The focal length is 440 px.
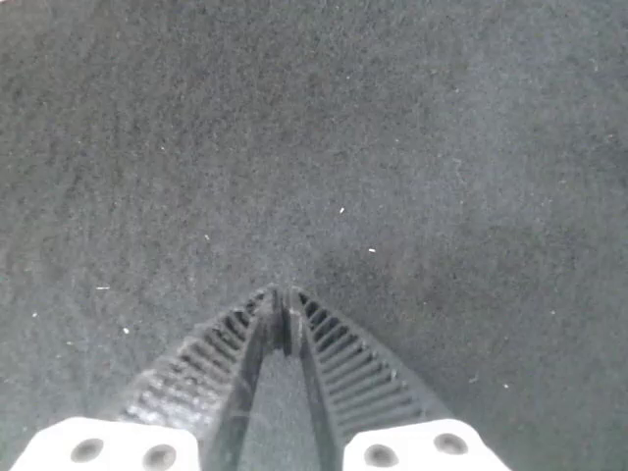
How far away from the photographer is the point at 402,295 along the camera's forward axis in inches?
5.93

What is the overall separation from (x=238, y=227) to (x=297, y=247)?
0.070ft

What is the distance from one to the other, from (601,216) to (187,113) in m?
0.15

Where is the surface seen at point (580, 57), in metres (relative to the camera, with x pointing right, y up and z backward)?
(0.095, 0.060, -0.155)

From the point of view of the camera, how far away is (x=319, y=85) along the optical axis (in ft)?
0.51

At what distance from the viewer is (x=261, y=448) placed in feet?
0.47

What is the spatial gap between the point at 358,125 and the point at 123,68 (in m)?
0.09

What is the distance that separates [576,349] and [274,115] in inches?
5.06

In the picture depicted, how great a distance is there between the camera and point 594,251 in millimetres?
151

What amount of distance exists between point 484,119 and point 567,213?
1.68 inches

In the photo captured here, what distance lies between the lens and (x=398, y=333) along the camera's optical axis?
0.15 meters

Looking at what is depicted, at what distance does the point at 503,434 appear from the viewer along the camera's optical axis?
14.6 centimetres

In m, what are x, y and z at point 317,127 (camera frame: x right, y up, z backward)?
(0.003, 0.035, -0.155)

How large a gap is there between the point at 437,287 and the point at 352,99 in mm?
71

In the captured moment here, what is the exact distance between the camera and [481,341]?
0.489 ft

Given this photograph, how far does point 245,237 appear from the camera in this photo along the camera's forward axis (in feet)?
0.49

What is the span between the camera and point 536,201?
15.2 cm

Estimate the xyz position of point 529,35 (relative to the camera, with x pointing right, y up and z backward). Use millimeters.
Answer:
(77, 67, -156)
